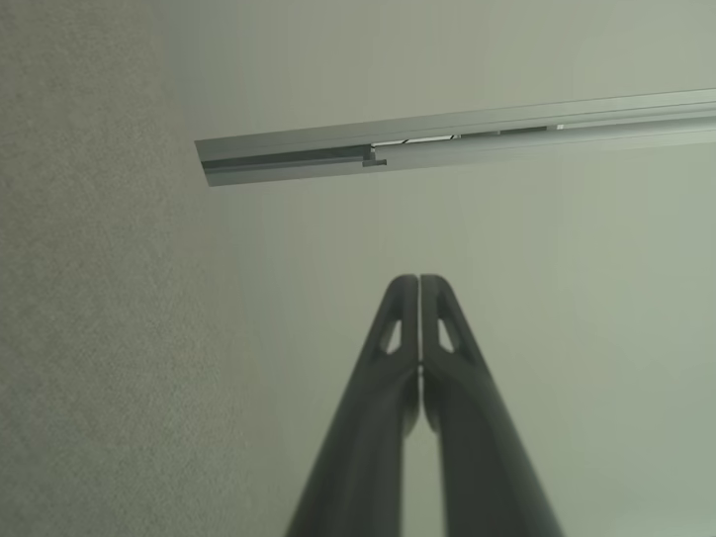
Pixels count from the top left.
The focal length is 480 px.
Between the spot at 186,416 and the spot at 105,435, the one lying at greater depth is the spot at 186,416.
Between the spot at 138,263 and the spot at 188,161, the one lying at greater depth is the spot at 188,161.
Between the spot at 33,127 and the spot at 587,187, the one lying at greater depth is the spot at 587,187.
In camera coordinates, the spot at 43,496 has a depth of 196 millimetres.
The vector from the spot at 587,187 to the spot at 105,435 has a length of 519 millimetres.
